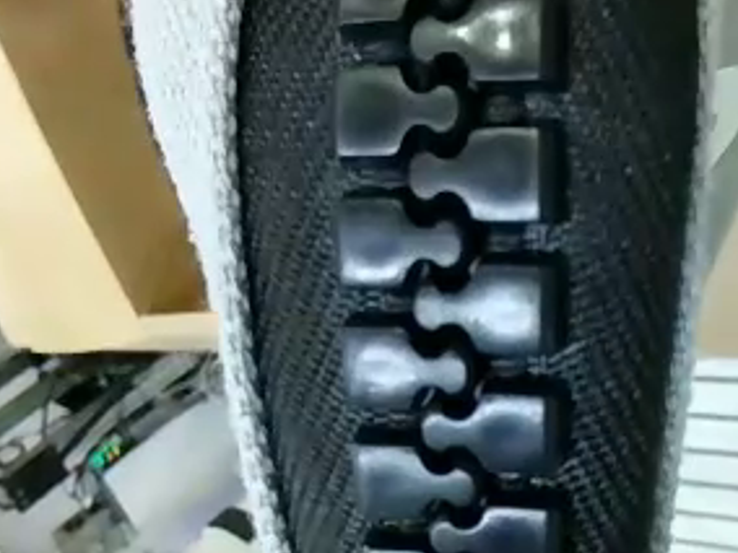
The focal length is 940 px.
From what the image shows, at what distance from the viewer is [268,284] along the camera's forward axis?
0.06m

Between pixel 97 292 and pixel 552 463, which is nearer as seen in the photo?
pixel 552 463

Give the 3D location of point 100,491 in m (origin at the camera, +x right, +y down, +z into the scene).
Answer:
(-0.707, 0.546, 2.361)

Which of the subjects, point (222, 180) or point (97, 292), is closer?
point (222, 180)

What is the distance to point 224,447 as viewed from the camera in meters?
2.51

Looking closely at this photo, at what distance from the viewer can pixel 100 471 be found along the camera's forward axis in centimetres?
234.0

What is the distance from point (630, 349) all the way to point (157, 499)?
8.116 feet

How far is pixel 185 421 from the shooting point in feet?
8.08

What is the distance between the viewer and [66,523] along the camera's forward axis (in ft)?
7.58

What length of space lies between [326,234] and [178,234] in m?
0.51

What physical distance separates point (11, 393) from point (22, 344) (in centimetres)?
216.8

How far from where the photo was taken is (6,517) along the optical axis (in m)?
2.23

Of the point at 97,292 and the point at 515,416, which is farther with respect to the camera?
the point at 97,292

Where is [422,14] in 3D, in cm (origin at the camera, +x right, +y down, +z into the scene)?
(0.3, -1.5, 5.4)

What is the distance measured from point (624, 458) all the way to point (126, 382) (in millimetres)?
2441

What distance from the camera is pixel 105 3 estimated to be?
524mm

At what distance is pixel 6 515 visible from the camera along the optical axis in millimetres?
2227

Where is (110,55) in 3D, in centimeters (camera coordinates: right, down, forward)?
(-15.0, -12.8, 52.6)

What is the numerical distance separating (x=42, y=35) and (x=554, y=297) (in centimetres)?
50.2

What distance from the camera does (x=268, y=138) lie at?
0.06m
